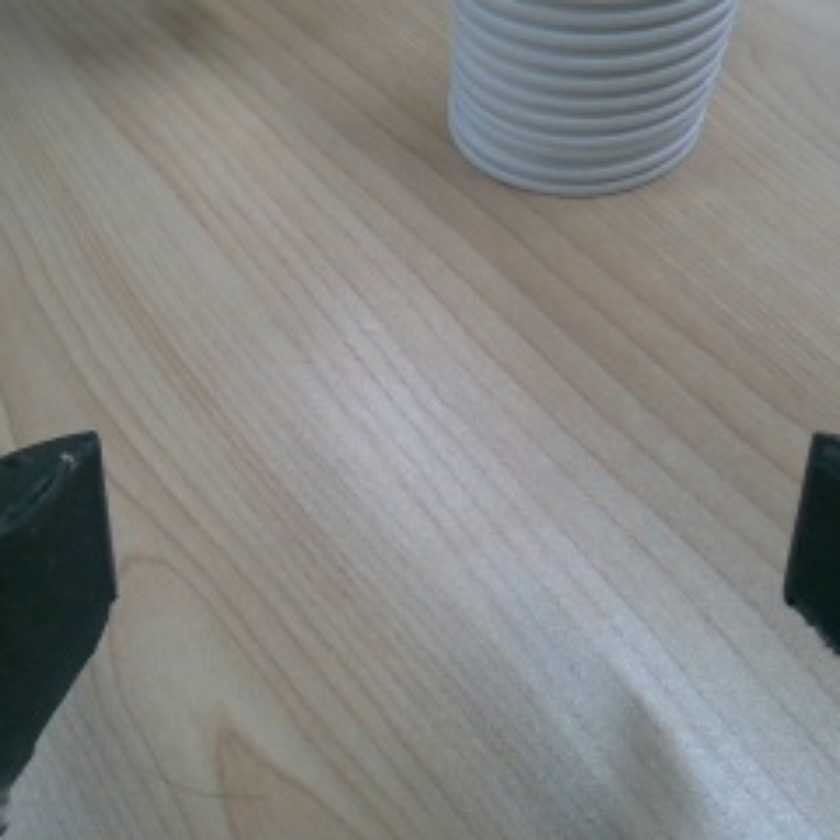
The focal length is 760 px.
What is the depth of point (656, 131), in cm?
19.4
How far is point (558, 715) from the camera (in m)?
0.13
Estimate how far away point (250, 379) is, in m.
0.18
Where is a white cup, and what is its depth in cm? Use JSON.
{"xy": [586, 75], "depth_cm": 17.8}
